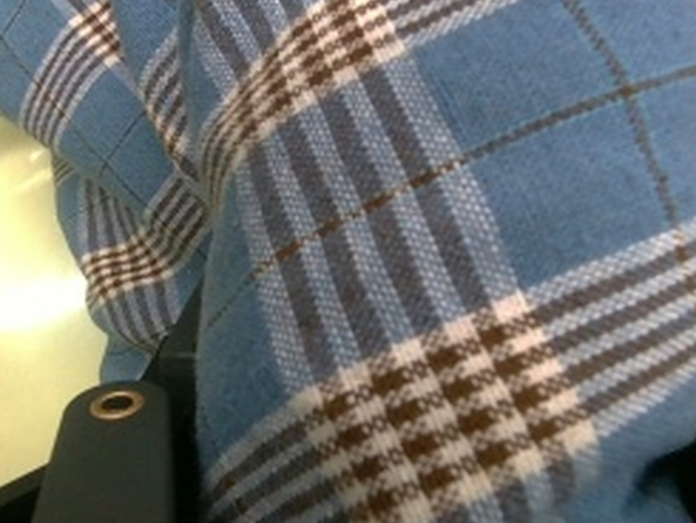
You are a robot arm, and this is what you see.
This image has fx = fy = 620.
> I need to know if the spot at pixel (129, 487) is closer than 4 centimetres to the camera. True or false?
False.
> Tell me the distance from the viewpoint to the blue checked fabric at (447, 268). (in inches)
About 2.2 inches.
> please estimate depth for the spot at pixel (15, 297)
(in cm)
About 15.2 centimetres.
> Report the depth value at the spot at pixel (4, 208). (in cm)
About 16.0 centimetres.
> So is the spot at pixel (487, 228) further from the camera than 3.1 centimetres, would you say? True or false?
True.
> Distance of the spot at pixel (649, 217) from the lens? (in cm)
About 5.6 centimetres.
